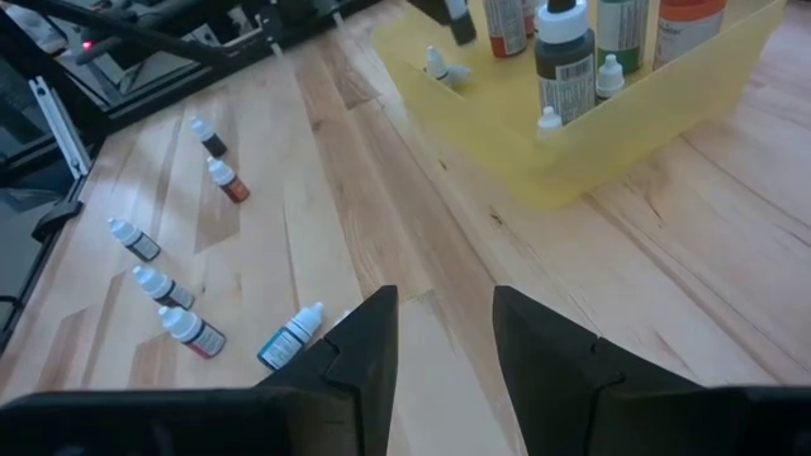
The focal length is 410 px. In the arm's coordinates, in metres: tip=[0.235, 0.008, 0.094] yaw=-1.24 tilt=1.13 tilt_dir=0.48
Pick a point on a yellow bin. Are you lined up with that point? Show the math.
Yellow bin: at (553, 166)
Where the gripper would land if lowered straight down: (502, 432)
Error right in the picture ≈ 0.053 m
Error up in the picture ≈ 0.123 m
Picture right, in the arm's axes = (cos(yaw), sin(yaw)) = (cos(-1.24), sin(-1.24)) = (0.325, -0.946)
Picture up, in the arm's axes = (-sin(yaw), cos(yaw)) = (0.946, 0.325)
Move = error right * picture right + error up * picture up = 0.053 * (0.325, -0.946) + 0.123 * (0.946, 0.325) = (0.134, -0.010) m
Goal = tip + move = (0.235, 0.008) + (0.134, -0.010) = (0.369, -0.002) m
Length of the move = sqrt(0.134^2 + (-0.010)^2) = 0.134 m
Lined up (within 0.02 m)? 0.134 >= 0.02, so no
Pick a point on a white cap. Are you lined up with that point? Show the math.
White cap: at (561, 27)
Where the gripper would land if lowered straight down: (502, 432)
Error right in the picture ≈ 0.075 m
Error up in the picture ≈ 0.189 m
Picture right, in the arm's axes = (cos(yaw), sin(yaw)) = (cos(-1.24), sin(-1.24)) = (0.325, -0.946)
Picture up, in the arm's axes = (-sin(yaw), cos(yaw)) = (0.946, 0.325)
Move = error right * picture right + error up * picture up = 0.075 * (0.325, -0.946) + 0.189 * (0.946, 0.325) = (0.203, -0.010) m
Goal = tip + move = (0.235, 0.008) + (0.203, -0.010) = (0.438, -0.002) m
Length of the move = sqrt(0.203^2 + (-0.010)^2) = 0.203 m
Lined up (within 0.02 m)? 0.203 >= 0.02, so no
